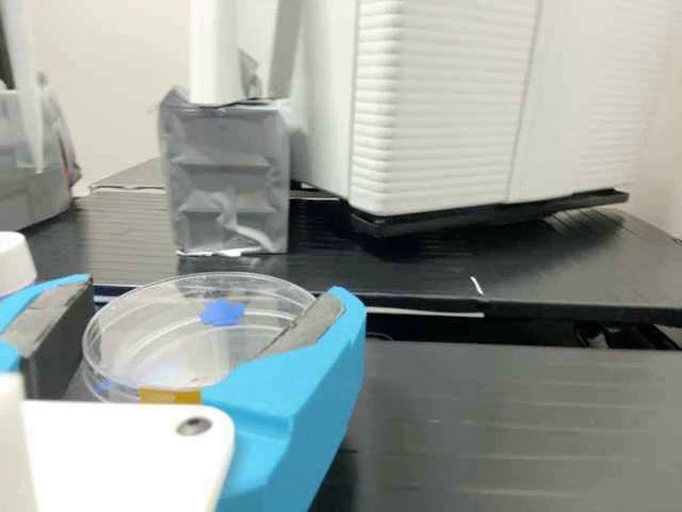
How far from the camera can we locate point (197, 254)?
367 mm

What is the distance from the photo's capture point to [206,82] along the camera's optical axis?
310 millimetres

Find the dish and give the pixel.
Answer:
(160, 332)

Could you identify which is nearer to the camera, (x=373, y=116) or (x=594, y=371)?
(x=594, y=371)

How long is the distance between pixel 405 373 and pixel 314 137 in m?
0.25

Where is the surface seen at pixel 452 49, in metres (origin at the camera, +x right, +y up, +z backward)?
(0.072, 0.139, -0.315)

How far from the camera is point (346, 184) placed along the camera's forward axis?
361 millimetres

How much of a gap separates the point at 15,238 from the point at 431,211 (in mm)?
273

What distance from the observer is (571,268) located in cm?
35.1

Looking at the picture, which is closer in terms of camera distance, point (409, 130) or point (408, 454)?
point (408, 454)

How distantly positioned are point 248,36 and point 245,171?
0.21m

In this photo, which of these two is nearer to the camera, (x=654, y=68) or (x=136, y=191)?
(x=654, y=68)

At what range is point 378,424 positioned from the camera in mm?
179

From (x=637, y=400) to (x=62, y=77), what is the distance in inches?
40.00

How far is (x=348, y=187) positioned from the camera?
36.0cm

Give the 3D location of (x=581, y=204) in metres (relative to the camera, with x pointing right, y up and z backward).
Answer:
(0.223, 0.049, -0.444)

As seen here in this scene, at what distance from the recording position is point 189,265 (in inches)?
13.78

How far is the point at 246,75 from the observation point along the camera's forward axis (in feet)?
1.22
